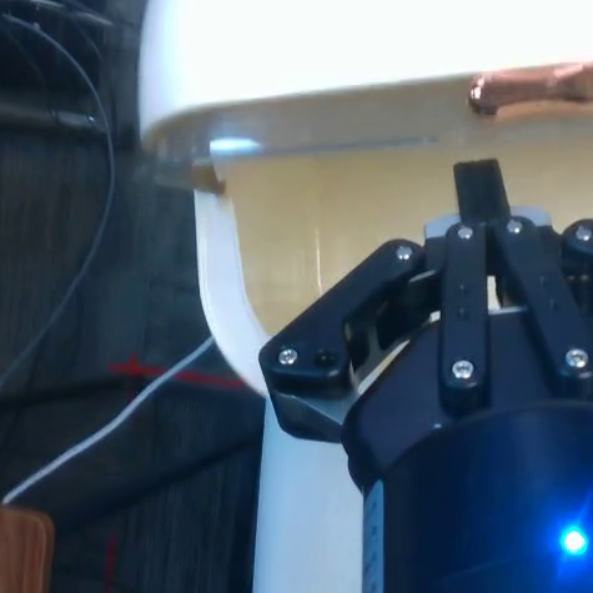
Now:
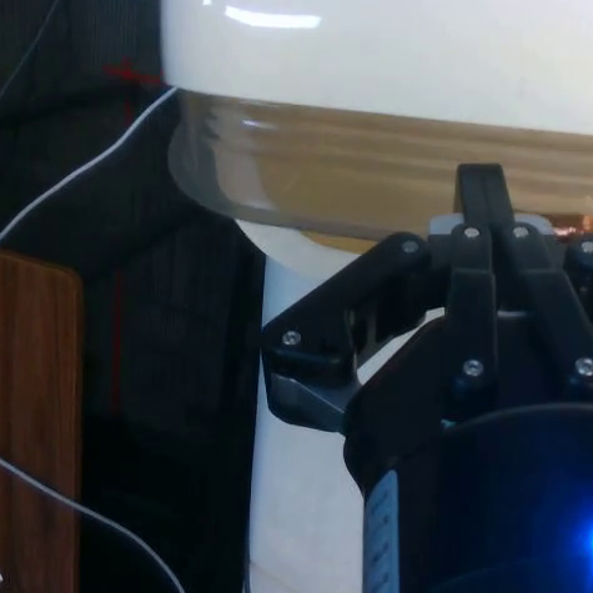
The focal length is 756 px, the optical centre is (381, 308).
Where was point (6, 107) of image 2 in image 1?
[7, 393]
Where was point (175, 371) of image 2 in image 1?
out of view
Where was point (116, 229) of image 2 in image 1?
[108, 529]
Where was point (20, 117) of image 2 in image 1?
[19, 402]
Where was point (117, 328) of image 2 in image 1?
out of view
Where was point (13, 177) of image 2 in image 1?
[7, 481]
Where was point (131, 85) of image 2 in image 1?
[136, 377]
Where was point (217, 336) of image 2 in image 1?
out of view
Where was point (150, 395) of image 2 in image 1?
out of view
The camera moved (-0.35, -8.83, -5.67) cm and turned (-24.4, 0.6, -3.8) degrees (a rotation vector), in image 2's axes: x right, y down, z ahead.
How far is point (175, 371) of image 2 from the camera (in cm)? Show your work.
Match in image 1: out of view, so can't triangulate
Estimated depth ≈ 163.2 cm
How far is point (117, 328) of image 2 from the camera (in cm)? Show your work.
Match in image 1: out of view, so can't triangulate
Estimated depth ≈ 161.9 cm
